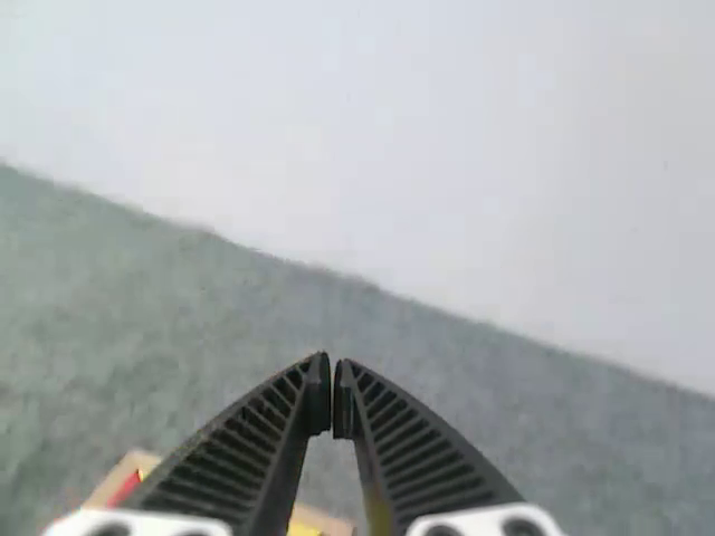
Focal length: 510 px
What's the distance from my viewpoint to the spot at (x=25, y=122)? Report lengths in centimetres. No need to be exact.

49 cm

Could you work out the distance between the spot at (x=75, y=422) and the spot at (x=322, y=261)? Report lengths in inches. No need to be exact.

10 in

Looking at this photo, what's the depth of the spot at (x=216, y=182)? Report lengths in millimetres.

468 mm

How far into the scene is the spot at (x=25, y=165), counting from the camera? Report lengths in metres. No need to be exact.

0.51 m

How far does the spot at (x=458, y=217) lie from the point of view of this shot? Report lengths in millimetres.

427 mm

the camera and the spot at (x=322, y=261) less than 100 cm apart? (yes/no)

yes

